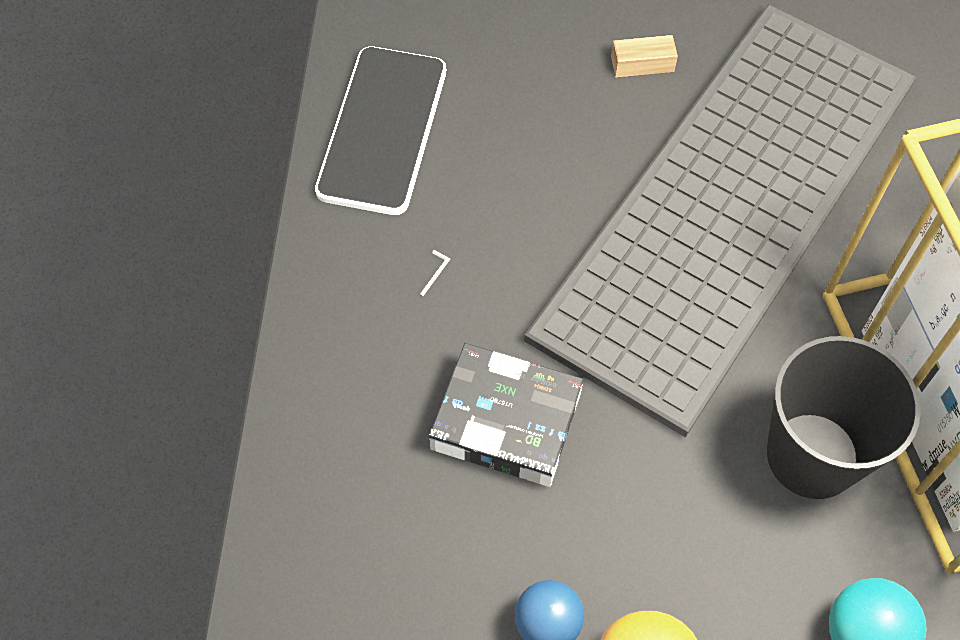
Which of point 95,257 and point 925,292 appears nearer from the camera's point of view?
point 925,292

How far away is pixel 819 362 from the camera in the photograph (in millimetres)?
824

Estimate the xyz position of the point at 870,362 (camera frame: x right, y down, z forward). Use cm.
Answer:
(24.6, 2.7, 81.4)

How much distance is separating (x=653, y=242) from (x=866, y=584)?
281 millimetres

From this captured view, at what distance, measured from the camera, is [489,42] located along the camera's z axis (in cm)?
102.9

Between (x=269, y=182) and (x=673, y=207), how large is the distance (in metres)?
0.969

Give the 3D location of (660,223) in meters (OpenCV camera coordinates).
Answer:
(0.130, -0.070, 0.932)

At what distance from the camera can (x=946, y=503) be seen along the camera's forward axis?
0.843 m

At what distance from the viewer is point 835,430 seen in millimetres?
872

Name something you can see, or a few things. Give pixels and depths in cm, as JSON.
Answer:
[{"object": "ball", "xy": [549, 612], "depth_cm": 77.5}, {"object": "hex key", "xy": [437, 272], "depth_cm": 92.8}]

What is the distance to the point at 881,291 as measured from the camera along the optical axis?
927 mm

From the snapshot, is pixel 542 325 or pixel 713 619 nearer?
pixel 713 619

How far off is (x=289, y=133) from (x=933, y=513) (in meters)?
1.210

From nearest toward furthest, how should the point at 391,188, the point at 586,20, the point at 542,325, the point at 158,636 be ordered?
1. the point at 542,325
2. the point at 391,188
3. the point at 586,20
4. the point at 158,636

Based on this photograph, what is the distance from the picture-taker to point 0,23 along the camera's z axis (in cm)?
192.4

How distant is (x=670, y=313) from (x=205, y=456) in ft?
2.863

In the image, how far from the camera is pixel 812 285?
3.046ft

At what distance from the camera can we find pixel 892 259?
939 millimetres
